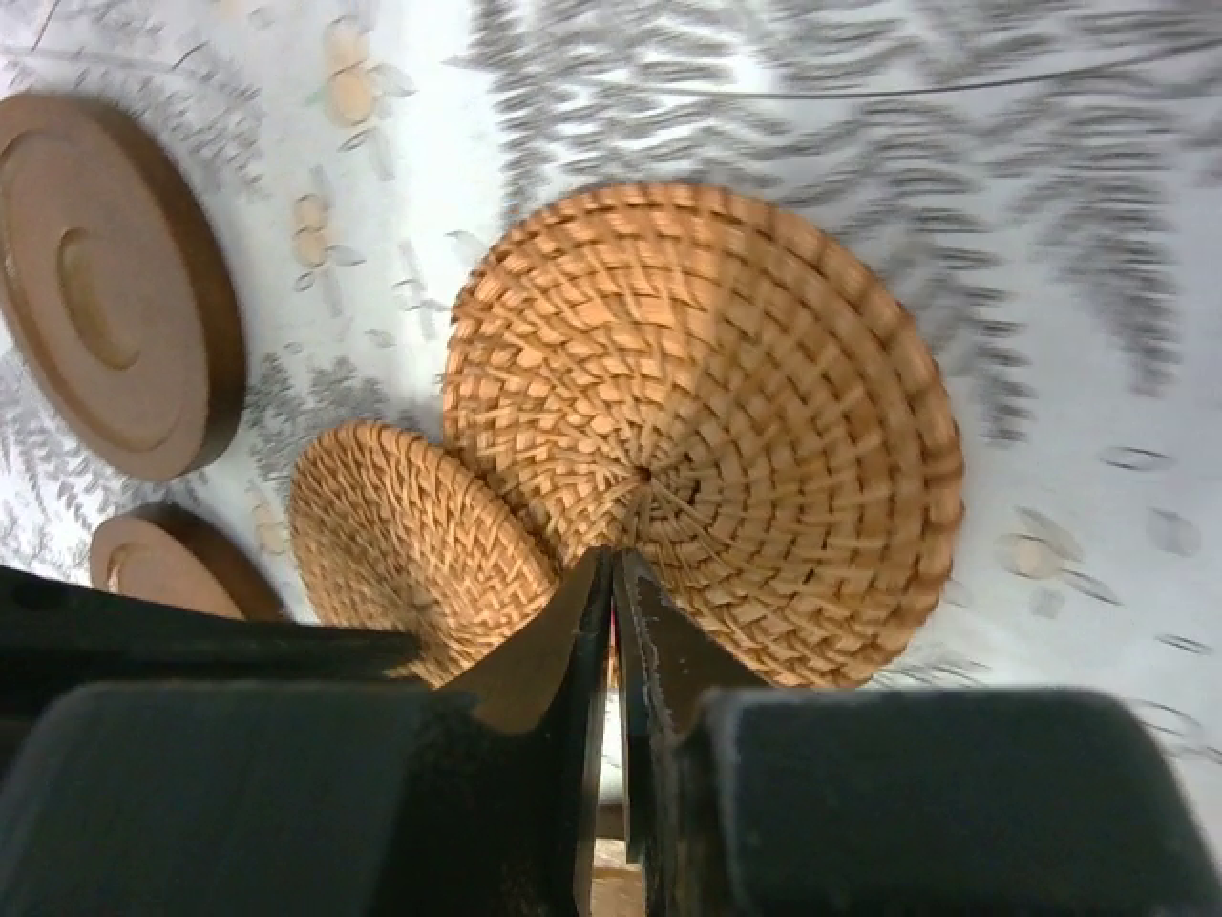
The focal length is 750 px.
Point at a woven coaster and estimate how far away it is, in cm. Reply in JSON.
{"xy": [684, 381], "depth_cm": 13.2}
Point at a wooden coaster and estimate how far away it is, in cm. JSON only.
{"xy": [117, 295], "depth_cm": 20.9}
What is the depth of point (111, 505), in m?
0.272
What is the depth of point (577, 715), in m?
0.072
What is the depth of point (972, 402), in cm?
11.4
